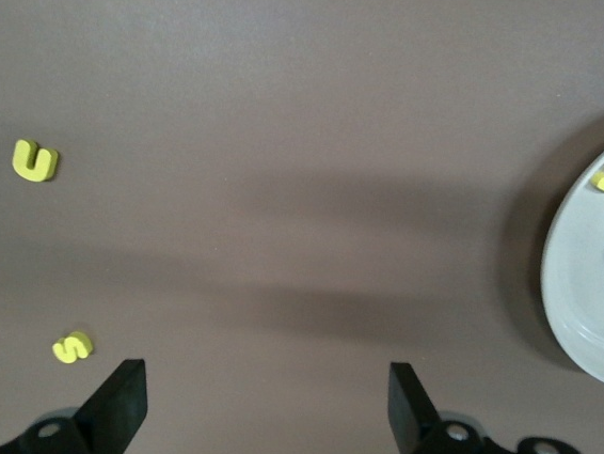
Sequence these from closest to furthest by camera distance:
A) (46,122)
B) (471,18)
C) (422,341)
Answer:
(471,18) → (46,122) → (422,341)

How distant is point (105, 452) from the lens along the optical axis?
117mm

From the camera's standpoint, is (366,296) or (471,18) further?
(366,296)

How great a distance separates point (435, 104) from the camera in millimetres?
257

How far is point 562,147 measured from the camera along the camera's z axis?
26.1 centimetres

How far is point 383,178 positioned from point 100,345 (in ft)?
0.797

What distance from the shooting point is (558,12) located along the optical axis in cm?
24.0

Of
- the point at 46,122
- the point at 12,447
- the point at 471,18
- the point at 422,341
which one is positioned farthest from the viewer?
the point at 422,341

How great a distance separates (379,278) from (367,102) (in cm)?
11.9

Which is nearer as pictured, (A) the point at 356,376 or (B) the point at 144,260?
(B) the point at 144,260

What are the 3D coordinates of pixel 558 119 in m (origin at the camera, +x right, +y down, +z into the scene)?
(0.161, -0.068, 0.257)

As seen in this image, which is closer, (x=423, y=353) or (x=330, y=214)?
(x=330, y=214)

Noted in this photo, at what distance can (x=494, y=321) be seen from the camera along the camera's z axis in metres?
0.297

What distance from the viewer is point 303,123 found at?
262 millimetres

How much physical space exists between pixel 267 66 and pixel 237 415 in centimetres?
25.9

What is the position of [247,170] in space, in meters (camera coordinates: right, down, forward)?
(-0.036, -0.037, 0.272)

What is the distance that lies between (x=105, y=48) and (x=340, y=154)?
0.531 feet

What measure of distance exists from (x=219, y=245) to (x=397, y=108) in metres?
0.149

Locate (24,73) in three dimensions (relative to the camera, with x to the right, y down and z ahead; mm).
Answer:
(-177, -98, 257)

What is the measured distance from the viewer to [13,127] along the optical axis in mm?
267

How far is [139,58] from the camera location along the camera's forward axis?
25.4 centimetres

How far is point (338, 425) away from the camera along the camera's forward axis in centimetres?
32.6

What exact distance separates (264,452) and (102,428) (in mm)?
254
